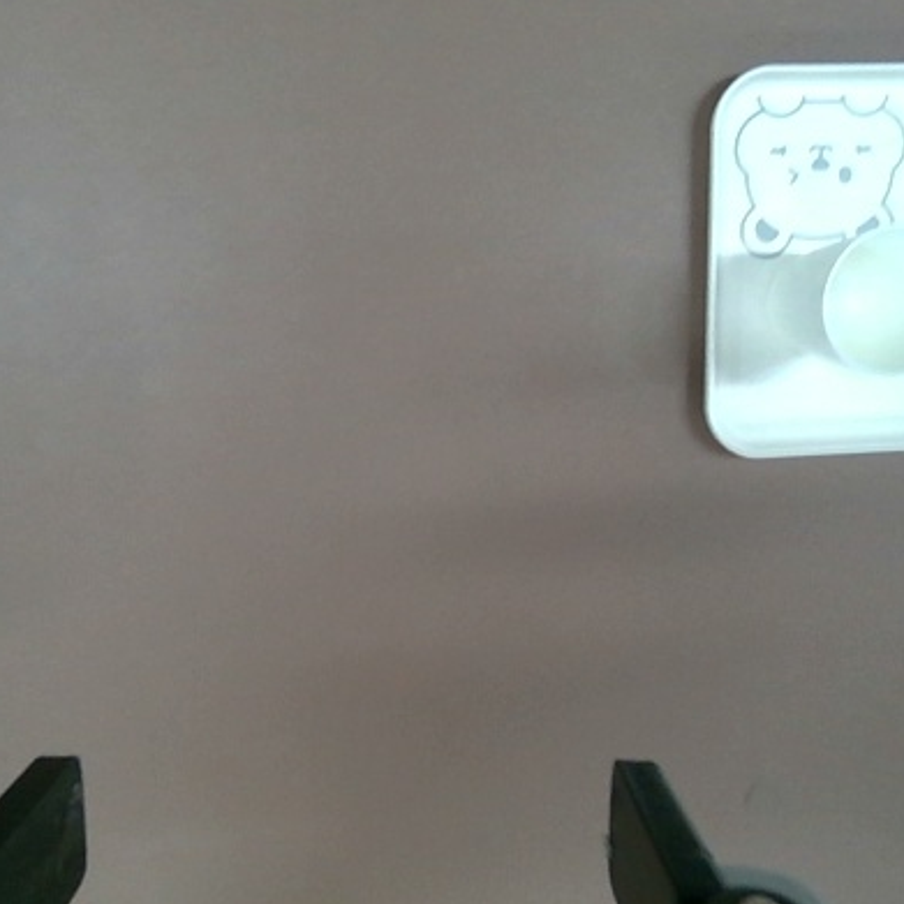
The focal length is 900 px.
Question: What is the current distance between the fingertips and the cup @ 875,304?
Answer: approx. 434 mm

